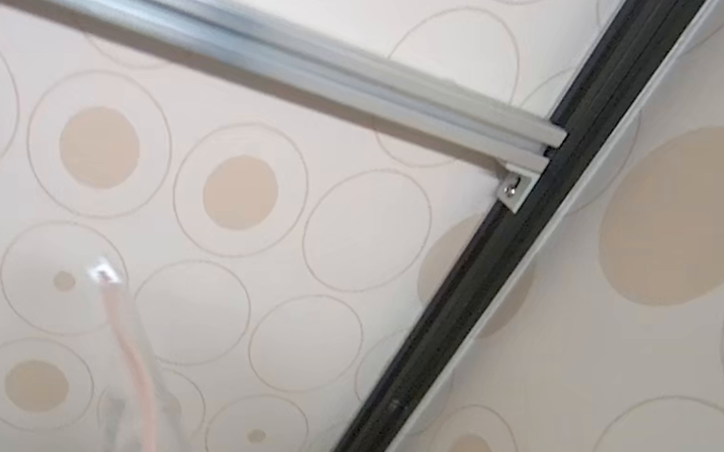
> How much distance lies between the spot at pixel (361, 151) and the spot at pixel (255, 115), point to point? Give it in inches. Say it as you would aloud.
three inches
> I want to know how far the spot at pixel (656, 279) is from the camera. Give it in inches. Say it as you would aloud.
nineteen inches
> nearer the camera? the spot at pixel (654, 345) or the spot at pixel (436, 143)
the spot at pixel (654, 345)
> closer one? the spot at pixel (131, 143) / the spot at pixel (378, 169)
the spot at pixel (131, 143)
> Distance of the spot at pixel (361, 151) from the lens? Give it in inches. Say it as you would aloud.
twenty inches
